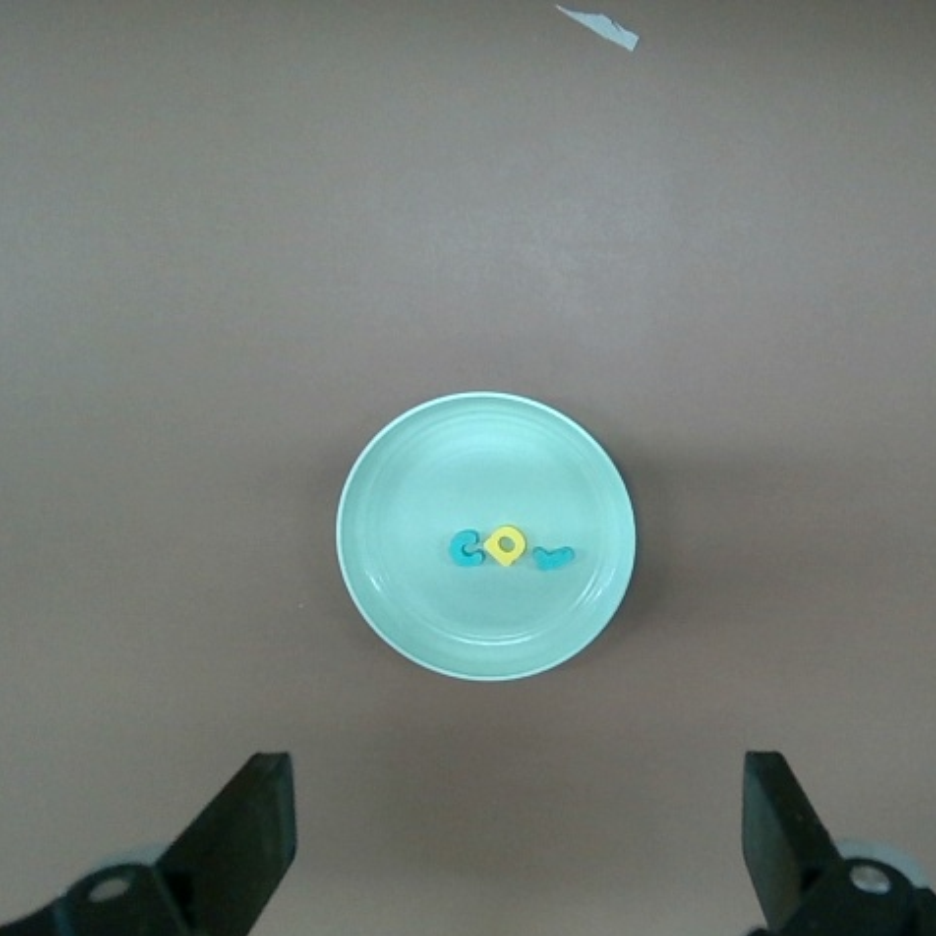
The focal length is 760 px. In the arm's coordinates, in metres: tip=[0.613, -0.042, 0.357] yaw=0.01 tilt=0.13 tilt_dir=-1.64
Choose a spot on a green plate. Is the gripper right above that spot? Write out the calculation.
Green plate: at (484, 610)
Spot straight below the gripper: (558, 460)
Error right in the picture ~ -0.053 m
Error up in the picture ~ -0.105 m
Picture right, in the arm's axes = (cos(yaw), sin(yaw)) = (cos(0.01), sin(0.01)) = (1.000, 0.010)
Picture up, in the arm's axes = (-sin(yaw), cos(yaw)) = (-0.010, 1.000)
Move = error right * picture right + error up * picture up = -0.053 * (1.000, 0.010) + (-0.105) * (-0.010, 1.000) = (-0.052, -0.106) m
New position = tip + move = (0.613, -0.042) + (-0.052, -0.106) = (0.561, -0.148) m
Distance to move = sqrt((-0.052)**2 + (-0.106)**2) = 0.118 m
Lined up (within 0.02 m)? 0.118 >= 0.02, so no
